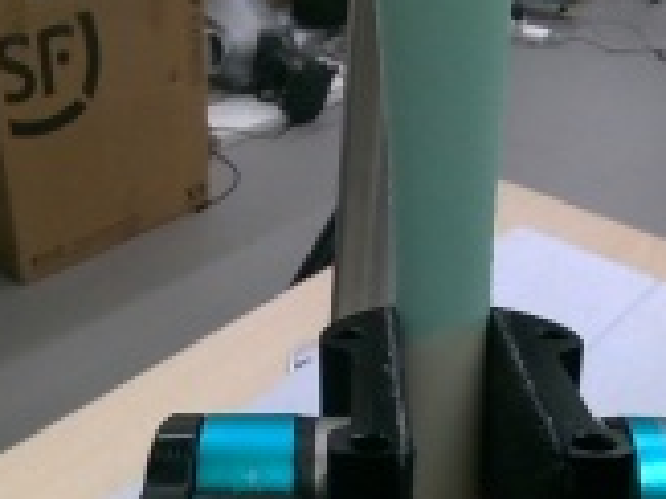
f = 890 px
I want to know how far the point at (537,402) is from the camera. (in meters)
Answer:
About 0.082m
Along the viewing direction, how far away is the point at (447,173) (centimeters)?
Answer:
About 9.0cm
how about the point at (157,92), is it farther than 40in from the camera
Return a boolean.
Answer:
True
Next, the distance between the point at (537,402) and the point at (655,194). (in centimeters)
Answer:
About 248.4cm
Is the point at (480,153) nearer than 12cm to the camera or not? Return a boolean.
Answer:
True
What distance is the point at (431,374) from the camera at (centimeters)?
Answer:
About 9.4cm
